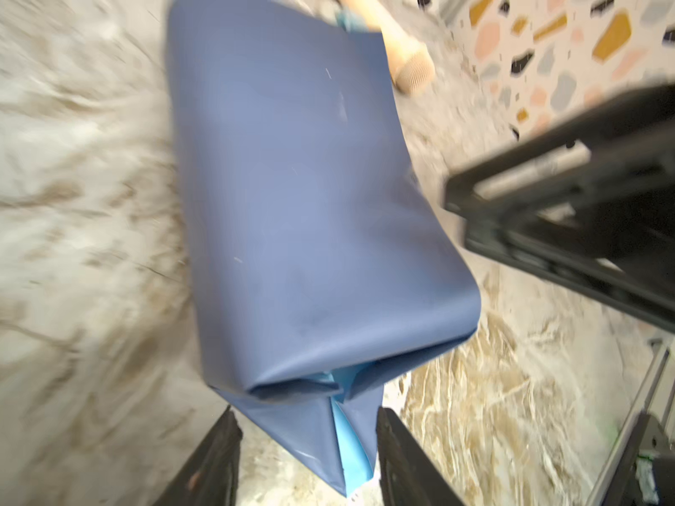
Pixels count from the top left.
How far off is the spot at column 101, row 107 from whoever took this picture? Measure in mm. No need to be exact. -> 177 mm.
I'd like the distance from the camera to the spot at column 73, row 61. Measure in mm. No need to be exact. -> 180 mm.
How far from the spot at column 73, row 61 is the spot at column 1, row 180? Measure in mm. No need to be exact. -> 98 mm.
